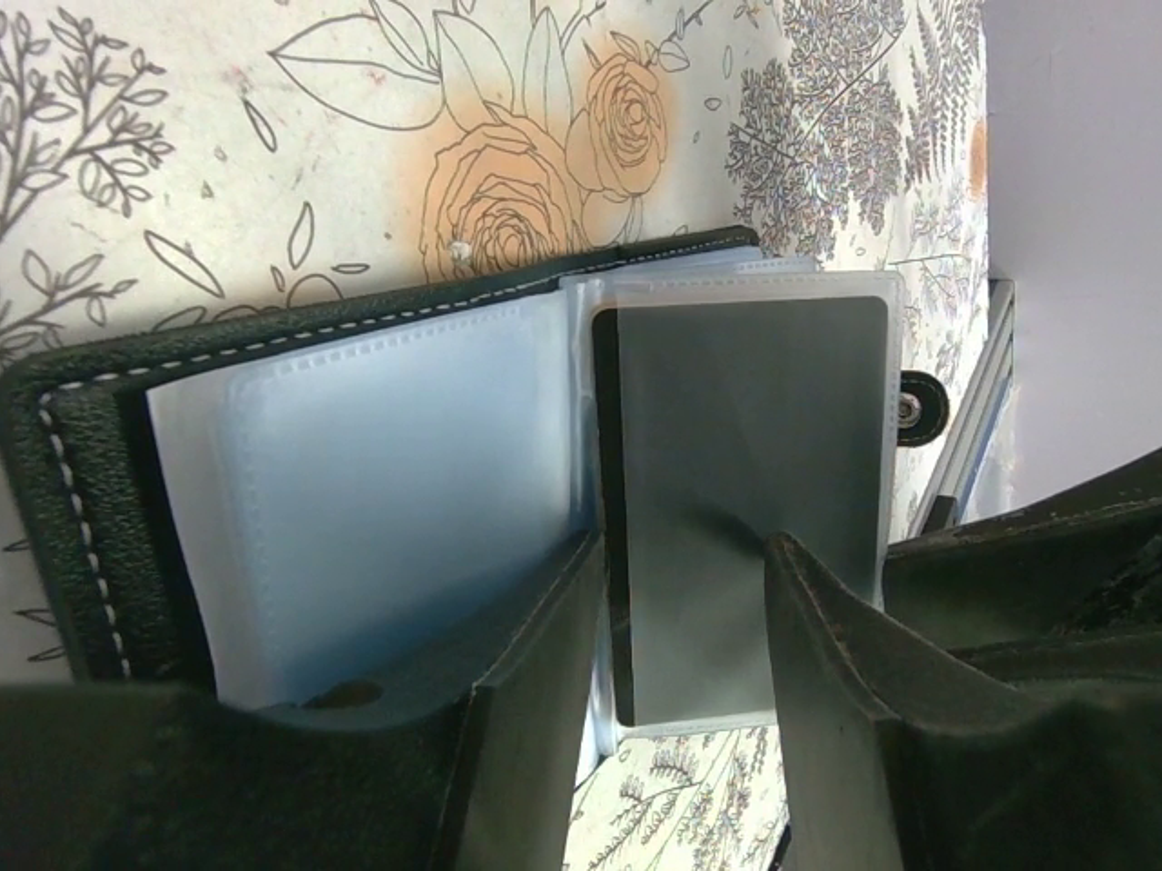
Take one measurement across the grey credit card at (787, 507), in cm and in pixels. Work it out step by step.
Real size ≈ 5.4 cm
Opposite edges: (606, 518), (885, 502)
Apparent size = √((885 - 606)² + (518 - 502)²) = 279 px
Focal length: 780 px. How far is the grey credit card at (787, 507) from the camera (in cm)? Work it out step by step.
Distance from the camera = focal length × real size / apparent size = 780 × 5.4 / 279 = 15.1 cm
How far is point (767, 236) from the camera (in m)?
0.210
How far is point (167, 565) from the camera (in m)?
0.082
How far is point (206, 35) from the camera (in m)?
0.084
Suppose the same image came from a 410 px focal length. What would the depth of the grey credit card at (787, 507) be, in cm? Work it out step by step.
Distance from the camera = focal length × real size / apparent size = 410 × 5.4 / 279 = 7.9 cm
